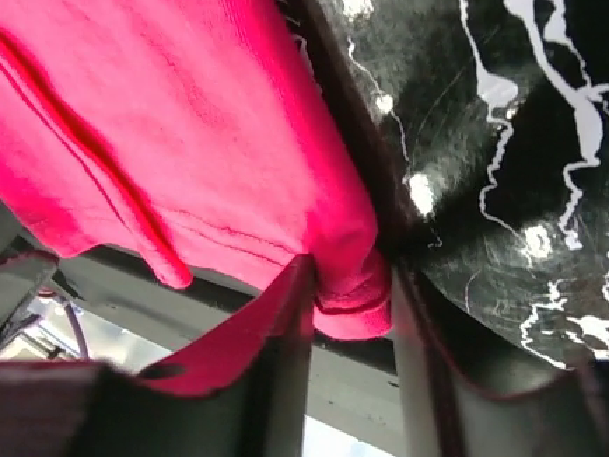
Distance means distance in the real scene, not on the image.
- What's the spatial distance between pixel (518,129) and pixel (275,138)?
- 51 millimeters
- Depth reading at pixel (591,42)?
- 71 millimeters
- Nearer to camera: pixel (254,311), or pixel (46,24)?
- pixel (254,311)
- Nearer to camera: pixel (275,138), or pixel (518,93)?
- pixel (518,93)
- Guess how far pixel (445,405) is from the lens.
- 63 millimeters
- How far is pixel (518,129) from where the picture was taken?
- 90 millimeters
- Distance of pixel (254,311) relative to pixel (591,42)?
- 72 millimeters
